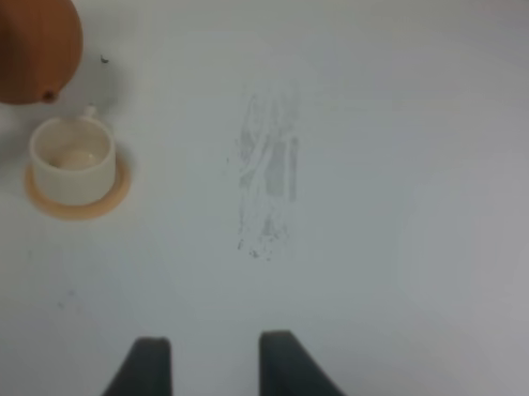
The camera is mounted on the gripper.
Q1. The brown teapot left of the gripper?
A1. Yes.

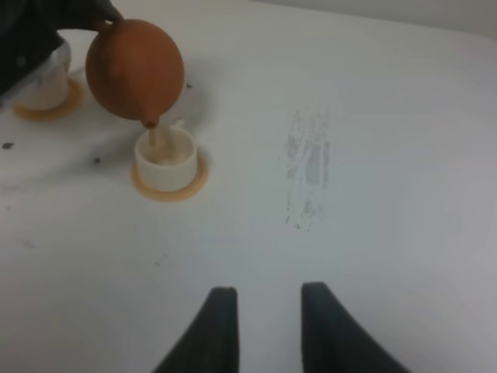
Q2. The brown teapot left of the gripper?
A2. Yes.

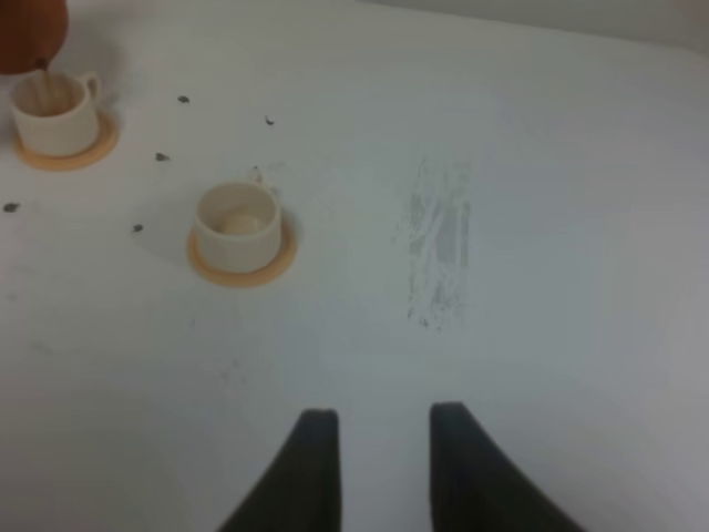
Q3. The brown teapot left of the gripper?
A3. Yes.

